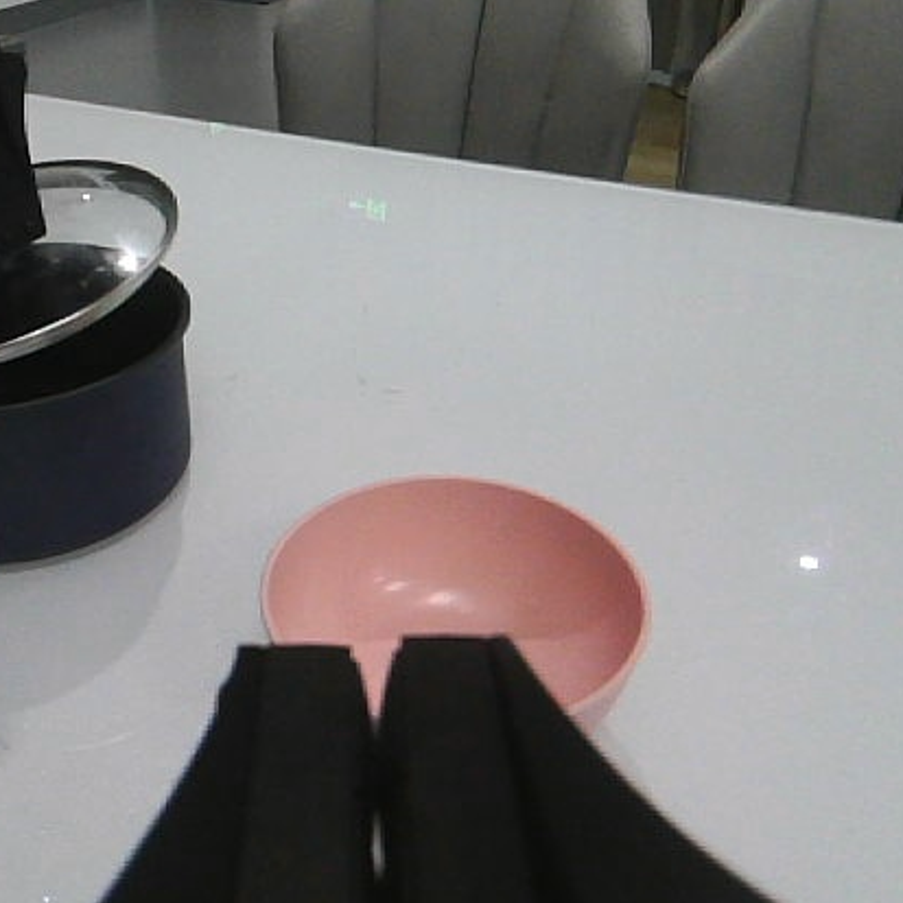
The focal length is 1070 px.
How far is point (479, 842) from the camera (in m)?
0.080
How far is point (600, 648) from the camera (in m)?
0.383
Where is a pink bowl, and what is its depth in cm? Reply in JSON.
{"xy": [412, 556], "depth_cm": 43.8}
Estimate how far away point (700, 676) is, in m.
0.417
